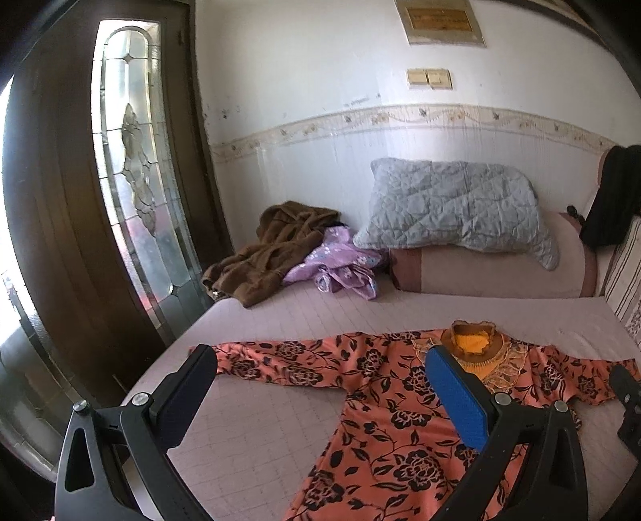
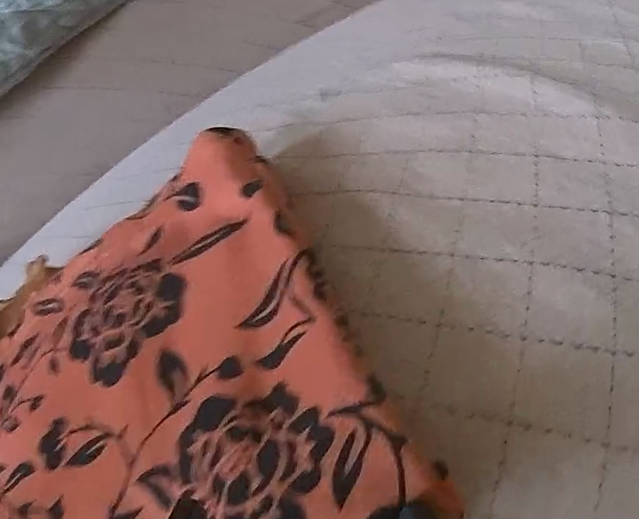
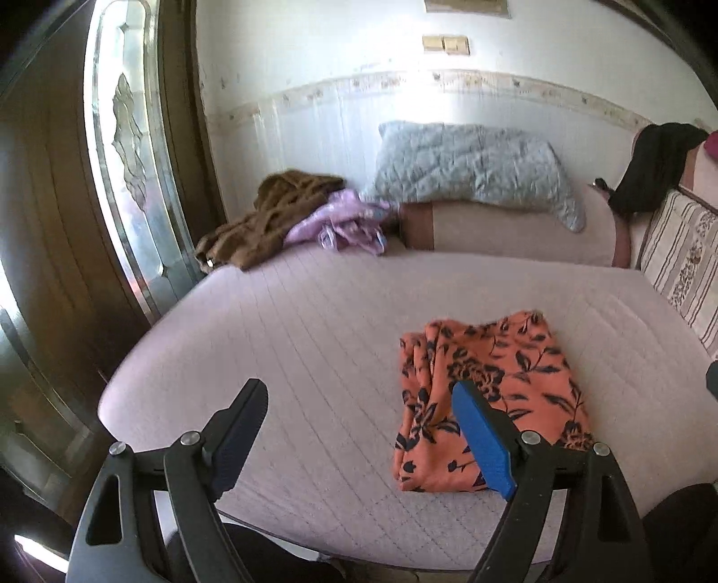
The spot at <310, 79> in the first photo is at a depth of 83cm.
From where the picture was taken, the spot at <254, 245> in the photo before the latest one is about 20cm away.
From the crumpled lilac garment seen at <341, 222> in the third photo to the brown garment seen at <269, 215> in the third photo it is 24cm.
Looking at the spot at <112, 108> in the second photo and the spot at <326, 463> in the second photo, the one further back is the spot at <112, 108> in the second photo.
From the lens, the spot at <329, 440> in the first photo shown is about 32cm away.
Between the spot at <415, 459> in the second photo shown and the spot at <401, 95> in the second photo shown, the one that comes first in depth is the spot at <415, 459> in the second photo shown.
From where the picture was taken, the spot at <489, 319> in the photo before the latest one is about 17cm away.
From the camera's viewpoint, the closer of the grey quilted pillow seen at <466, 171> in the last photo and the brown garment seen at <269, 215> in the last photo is the grey quilted pillow.
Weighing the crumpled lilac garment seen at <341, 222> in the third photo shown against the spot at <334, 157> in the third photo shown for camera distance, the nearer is the crumpled lilac garment seen at <341, 222> in the third photo shown.
